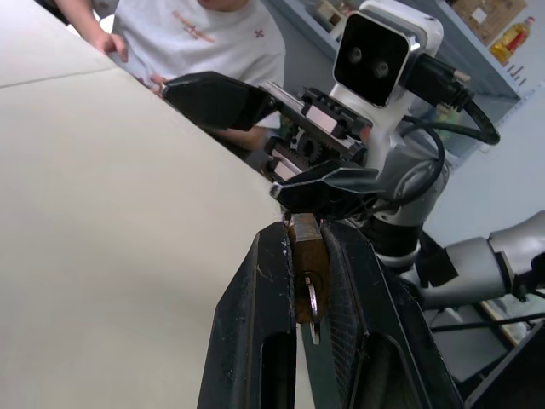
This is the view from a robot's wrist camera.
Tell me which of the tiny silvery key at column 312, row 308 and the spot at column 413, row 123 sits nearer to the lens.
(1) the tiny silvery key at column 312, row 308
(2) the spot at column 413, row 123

1

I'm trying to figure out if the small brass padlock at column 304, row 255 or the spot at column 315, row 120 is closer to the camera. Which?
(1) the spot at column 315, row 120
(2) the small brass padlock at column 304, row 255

2

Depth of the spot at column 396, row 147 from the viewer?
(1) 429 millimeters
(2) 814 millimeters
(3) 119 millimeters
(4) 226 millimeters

4

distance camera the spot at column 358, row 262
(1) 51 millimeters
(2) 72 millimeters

2

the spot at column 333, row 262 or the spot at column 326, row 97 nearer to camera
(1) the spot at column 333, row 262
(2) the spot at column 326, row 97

1

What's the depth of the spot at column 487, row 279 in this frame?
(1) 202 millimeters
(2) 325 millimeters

2

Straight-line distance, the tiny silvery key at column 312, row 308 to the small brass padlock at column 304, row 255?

14 millimeters

